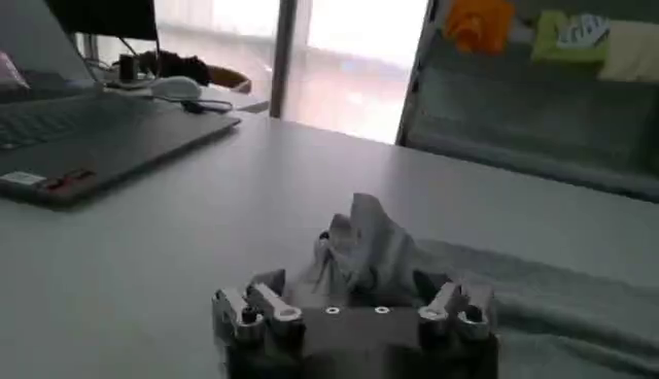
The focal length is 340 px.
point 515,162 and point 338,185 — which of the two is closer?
point 338,185

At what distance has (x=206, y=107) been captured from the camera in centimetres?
58.6

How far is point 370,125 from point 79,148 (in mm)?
1513

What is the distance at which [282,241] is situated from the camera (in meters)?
0.27

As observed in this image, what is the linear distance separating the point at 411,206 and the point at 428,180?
111 millimetres

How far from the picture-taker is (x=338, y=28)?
164.3 cm

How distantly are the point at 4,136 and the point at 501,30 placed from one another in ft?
3.74

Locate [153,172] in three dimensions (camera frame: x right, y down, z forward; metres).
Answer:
(-0.182, -0.022, 0.349)

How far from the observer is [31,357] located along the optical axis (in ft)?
0.49

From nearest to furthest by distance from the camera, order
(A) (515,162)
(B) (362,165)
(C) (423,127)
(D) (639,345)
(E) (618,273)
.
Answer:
1. (D) (639,345)
2. (E) (618,273)
3. (B) (362,165)
4. (A) (515,162)
5. (C) (423,127)

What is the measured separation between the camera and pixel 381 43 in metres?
1.61

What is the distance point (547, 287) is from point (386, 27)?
1572mm

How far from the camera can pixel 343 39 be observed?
1.65 m

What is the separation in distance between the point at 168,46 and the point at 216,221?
2.02 meters

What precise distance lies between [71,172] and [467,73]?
1423mm

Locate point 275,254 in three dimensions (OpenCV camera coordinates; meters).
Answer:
(-0.041, 0.045, 0.252)

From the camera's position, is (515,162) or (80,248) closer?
(80,248)

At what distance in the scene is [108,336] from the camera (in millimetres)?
165

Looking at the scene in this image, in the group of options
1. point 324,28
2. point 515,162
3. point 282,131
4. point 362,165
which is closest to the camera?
point 362,165

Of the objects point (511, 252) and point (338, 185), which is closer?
point (511, 252)

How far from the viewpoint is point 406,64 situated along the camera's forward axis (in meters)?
1.60

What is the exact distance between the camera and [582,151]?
1.28m

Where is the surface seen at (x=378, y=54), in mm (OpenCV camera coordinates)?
(229, -671, 1630)
